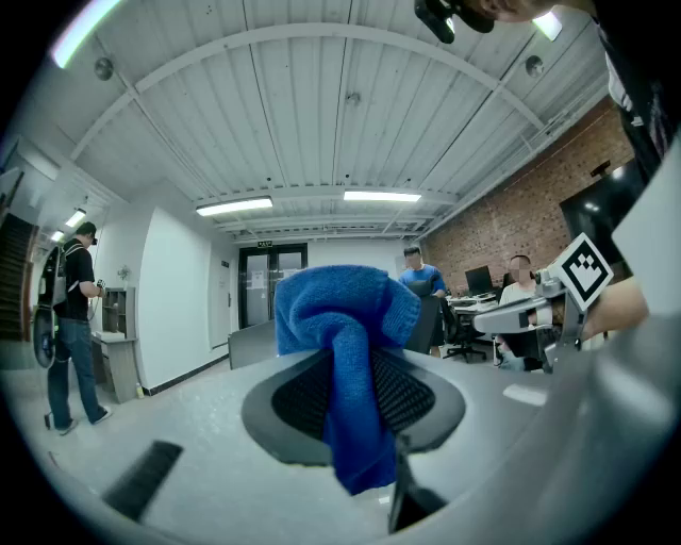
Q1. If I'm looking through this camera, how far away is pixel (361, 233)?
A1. It's roughly 3.96 m from the lens.

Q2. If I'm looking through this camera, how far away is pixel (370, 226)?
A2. It's roughly 3.96 m from the lens.

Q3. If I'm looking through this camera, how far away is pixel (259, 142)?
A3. It's roughly 1.45 m from the lens.

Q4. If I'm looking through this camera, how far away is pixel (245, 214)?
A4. It's roughly 2.83 m from the lens.

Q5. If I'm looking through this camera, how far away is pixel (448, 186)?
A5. It's roughly 2.52 m from the lens.

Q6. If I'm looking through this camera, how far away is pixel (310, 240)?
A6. It's roughly 4.20 m from the lens.

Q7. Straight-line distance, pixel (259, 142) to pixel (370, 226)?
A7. Around 3.03 m.

